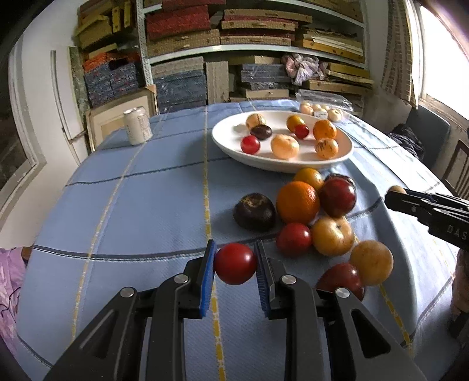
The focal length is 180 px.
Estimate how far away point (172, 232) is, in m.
0.191
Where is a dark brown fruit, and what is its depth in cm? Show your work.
Pixel: (254, 212)
Opposite edges: (233, 209), (276, 214)
Size in the image = √((276 - 233)² + (214 - 209)²) = 43 px
Actual size ≈ 4.5 cm
Depth = focal length · actual size / size in the image = 180 · 4.5 / 43 = 18.8 cm
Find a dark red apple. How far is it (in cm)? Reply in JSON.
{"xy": [337, 197], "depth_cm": 15.0}
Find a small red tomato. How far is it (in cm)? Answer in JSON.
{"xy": [235, 263], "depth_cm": 10.1}
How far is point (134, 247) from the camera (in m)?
0.176
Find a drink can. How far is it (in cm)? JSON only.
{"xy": [137, 125], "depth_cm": 36.0}
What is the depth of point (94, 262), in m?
0.157
